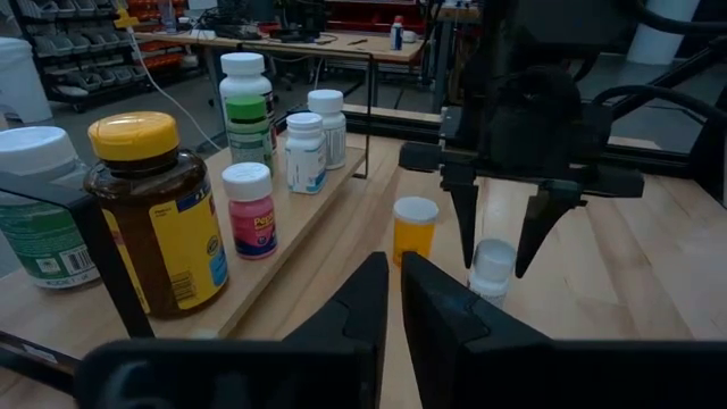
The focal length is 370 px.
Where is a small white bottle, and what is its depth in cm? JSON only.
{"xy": [307, 138], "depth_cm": 39.7}
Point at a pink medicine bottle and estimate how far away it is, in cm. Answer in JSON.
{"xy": [245, 176], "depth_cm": 29.2}
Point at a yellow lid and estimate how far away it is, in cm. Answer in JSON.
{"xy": [134, 135], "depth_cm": 20.8}
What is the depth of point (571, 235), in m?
0.45
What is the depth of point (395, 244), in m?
0.38
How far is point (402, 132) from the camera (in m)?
0.71
